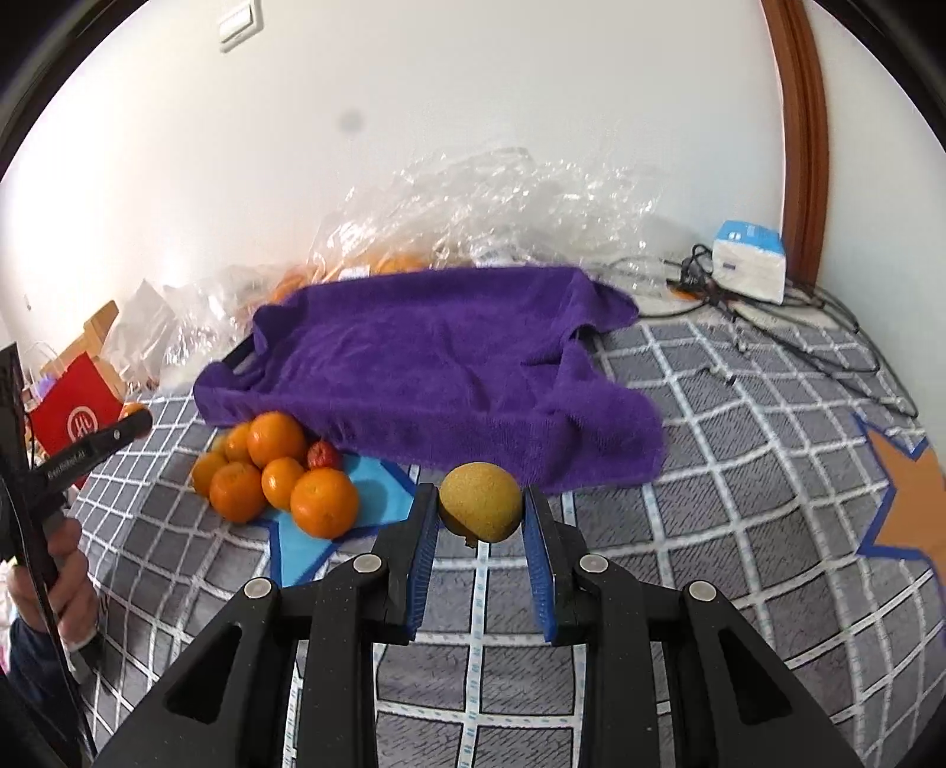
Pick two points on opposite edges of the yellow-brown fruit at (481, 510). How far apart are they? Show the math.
Real span ≈ 2.5 cm
Edges: (479, 462), (483, 542)
Span in pixels = √((483 - 479)² + (542 - 462)²) = 80 px
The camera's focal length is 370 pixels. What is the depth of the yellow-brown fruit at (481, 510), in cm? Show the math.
Depth = focal length × real span / span in pixels = 370 × 2.5 / 80 = 11.6 cm
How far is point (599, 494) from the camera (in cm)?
17.4
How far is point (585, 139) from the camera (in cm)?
36.3
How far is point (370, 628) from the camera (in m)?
0.061
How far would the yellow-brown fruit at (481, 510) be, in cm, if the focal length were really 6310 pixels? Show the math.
Depth = focal length × real span / span in pixels = 6310 × 2.5 / 80 = 197.2 cm
